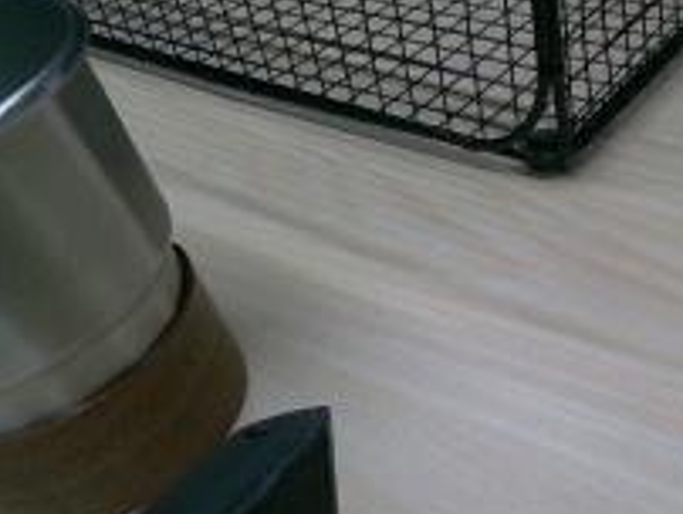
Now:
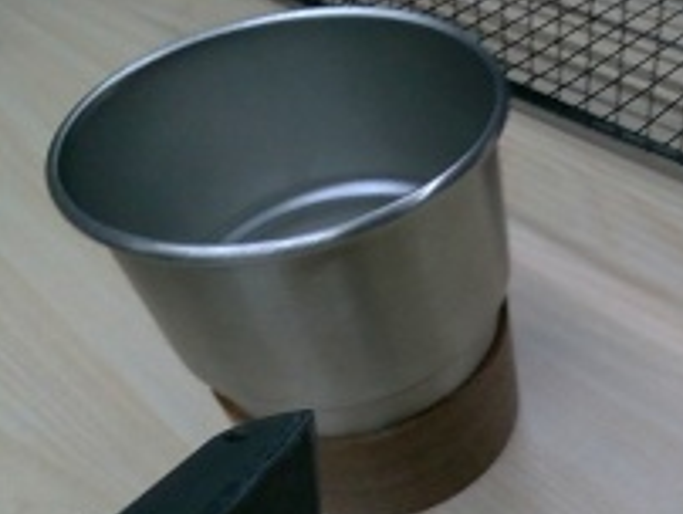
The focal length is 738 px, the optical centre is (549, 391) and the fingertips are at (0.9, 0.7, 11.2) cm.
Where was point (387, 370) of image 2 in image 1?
[33, 332]
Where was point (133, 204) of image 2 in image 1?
out of view
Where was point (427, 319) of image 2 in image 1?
[56, 270]
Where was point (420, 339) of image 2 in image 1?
[56, 295]
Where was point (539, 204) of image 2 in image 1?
[281, 192]
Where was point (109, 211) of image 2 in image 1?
out of view
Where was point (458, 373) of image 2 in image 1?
[134, 338]
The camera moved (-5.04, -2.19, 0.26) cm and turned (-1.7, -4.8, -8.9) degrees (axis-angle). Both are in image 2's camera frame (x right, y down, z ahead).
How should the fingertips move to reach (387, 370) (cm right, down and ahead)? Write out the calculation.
Match in image 1: (33, 332)
Lens distortion: small
With the camera's turn undone = (33, 332) rotated by (1.7, 4.8, 8.9) degrees = (134, 243)
Shift in x = 134 - 387 = -253 px
Pixels from centre = 134 - 549 = -415 px
Depth = (focal length · move right - pixels from centre · move ahead) / shift = (738 · (-5.04) - (-415) · 0.26) / (-253) = (-3719.52 - (-107.9)) / (-253) = -3611.62 / (-253) = 14.3 cm
Right of the camera = (x - centre x) · depth / focal length = (387 - 549) · 14.3 / 738 = -3.1 cm
Down from the camera = (y - centre y) · depth / focal length = (370 - 391) · 14.3 / 738 = -0.4 cm
From the fingertips = (right, down, depth) - fingertips = (-3.1, -0.4, 14.3) - (0.9, 0.7, 11.2) = (-4.0, -1.1, 3.1) cm
Between the fingers? no
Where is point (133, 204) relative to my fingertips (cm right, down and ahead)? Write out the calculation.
Match in image 1: out of view, so can't triangulate
Estimated depth ≈ 14.3 cm
Right of the camera = (x - centre x) · depth / focal length = (133 - 549) · 14.3 / 738 = -8.1 cm
Down from the camera = (y - centre y) · depth / focal length = (204 - 391) · 14.3 / 738 = -3.6 cm
From the fingertips = (right, down, depth) - fingertips = (-8.1, -3.6, 14.3) - (0.9, 0.7, 11.2) = (-9.0, -4.3, 3.1) cm
Between the fingers? no
